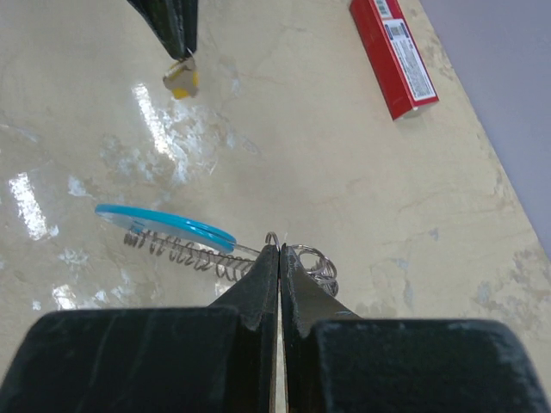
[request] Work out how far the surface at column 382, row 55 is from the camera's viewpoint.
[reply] Approx. 46.1 centimetres
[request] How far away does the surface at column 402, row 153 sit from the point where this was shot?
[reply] Approx. 47.3 centimetres
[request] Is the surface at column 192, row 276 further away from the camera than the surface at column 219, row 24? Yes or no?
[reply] No
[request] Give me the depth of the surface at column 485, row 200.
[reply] Approx. 50.3 centimetres
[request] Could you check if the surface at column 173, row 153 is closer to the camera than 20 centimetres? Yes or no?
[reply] No
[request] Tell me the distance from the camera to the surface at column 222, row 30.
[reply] Approx. 42.4 centimetres
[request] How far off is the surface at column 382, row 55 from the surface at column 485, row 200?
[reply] Approx. 26.3 centimetres
